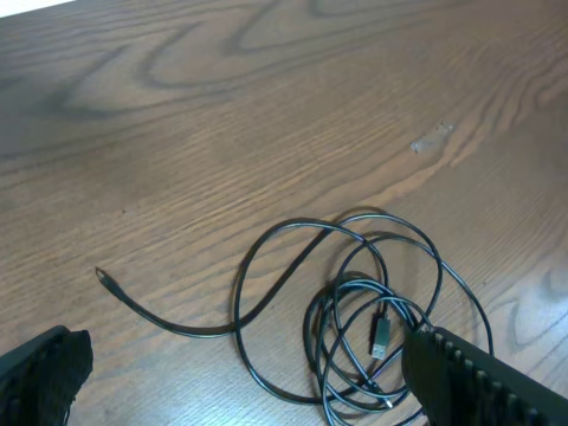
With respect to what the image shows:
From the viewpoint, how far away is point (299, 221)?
1.317 ft

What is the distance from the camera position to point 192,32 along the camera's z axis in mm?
416

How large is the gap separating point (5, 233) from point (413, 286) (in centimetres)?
40.4

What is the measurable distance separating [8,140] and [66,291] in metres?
0.144

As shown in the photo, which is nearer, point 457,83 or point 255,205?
point 255,205

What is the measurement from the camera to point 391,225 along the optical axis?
0.449 meters

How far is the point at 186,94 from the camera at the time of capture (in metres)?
0.393

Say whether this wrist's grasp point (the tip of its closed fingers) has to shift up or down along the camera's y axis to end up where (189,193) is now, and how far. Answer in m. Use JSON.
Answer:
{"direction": "up", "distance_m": 0.053}

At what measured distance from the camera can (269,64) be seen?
443mm

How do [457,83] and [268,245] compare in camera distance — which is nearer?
[268,245]

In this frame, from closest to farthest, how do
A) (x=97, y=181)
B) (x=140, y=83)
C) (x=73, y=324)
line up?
(x=73, y=324), (x=97, y=181), (x=140, y=83)

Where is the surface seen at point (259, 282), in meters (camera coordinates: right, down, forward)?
(-0.024, 0.067, 0.371)

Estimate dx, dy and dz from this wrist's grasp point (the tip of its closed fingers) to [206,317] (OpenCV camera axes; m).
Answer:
(-0.061, 0.061, 0.249)

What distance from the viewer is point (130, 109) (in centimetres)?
36.6

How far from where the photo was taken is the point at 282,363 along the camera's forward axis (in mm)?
360

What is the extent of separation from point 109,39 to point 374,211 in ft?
1.104

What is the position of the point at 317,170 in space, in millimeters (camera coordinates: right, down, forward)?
(36, -46, 430)

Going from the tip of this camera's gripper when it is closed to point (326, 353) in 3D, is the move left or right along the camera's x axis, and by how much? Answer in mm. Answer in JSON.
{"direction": "right", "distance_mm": 49}

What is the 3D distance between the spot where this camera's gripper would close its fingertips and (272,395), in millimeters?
286

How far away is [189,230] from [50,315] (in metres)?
0.136

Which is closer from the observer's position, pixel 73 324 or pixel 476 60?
pixel 73 324

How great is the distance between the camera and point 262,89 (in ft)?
1.413

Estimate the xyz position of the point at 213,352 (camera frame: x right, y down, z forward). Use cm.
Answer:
(-6.3, 12.4, 33.8)

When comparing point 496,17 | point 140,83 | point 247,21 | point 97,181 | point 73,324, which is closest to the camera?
point 73,324

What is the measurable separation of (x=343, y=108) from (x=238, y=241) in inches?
8.41

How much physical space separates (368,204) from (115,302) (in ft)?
0.931

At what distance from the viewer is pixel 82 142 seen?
1.117 feet
